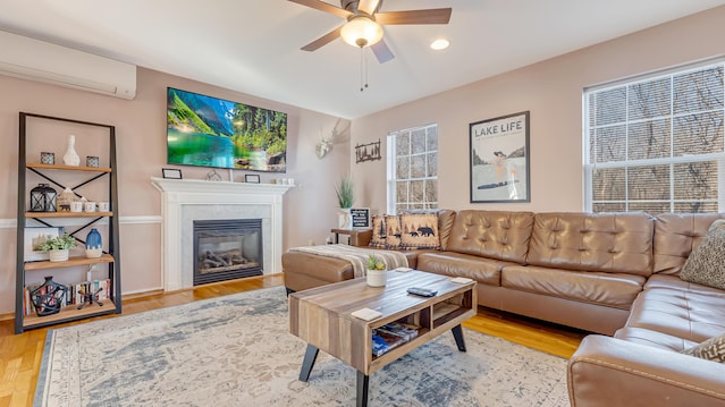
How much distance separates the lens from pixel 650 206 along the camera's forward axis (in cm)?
277

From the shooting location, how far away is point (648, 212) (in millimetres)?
2761

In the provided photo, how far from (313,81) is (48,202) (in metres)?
2.81

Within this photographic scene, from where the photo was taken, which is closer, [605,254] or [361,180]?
[605,254]

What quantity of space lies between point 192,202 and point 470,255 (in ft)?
10.5

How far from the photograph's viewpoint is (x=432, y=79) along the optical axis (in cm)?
374

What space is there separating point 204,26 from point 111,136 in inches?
60.1

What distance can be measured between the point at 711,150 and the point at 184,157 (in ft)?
16.3

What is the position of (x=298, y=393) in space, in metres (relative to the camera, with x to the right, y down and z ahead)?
(-0.33, 0.99, 1.63)

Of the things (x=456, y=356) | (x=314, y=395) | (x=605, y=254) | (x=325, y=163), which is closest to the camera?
(x=314, y=395)

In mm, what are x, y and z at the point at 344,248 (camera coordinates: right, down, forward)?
(-191, 482, 3349)

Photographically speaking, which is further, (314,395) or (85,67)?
(85,67)

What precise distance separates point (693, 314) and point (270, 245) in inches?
161

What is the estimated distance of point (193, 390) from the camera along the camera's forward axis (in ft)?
5.45

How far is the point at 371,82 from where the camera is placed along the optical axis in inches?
150

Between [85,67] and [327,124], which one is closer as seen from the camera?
[85,67]

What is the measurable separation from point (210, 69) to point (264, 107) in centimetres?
100

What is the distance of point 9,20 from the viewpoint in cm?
252

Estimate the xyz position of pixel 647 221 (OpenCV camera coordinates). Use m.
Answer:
(2.24, 0.14, 2.48)

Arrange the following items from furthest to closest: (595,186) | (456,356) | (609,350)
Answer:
(595,186) → (456,356) → (609,350)

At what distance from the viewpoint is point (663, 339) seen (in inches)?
47.8

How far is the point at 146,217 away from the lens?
11.4 ft

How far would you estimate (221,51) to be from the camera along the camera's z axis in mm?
3032
